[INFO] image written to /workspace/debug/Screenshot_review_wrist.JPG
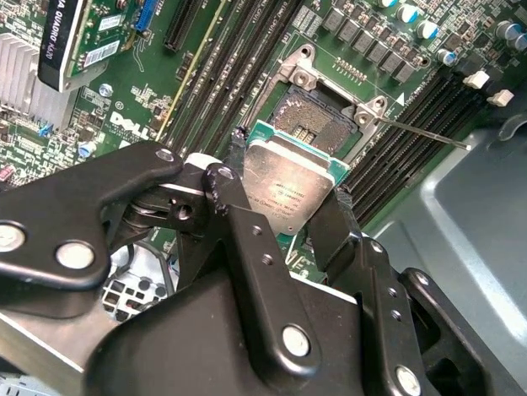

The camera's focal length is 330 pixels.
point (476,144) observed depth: 215 mm
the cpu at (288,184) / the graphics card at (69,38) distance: 102 mm
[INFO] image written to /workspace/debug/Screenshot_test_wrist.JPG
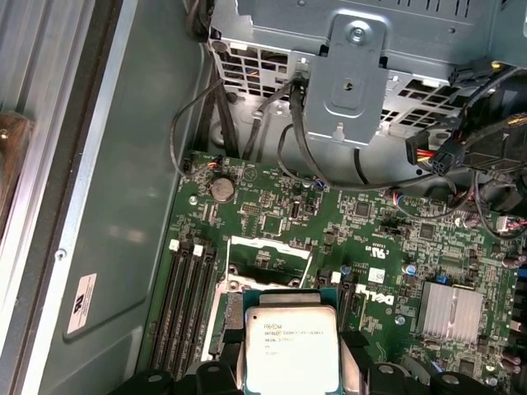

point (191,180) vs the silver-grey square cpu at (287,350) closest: the silver-grey square cpu at (287,350)
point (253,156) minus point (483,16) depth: 95 mm
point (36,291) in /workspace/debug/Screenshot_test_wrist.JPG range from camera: 135 mm
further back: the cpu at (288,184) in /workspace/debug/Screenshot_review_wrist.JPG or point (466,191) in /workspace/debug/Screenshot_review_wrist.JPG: point (466,191) in /workspace/debug/Screenshot_review_wrist.JPG
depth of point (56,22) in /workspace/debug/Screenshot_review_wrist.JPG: 122 mm
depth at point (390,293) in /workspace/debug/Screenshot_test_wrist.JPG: 277 mm
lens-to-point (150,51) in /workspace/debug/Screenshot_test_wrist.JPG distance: 192 mm
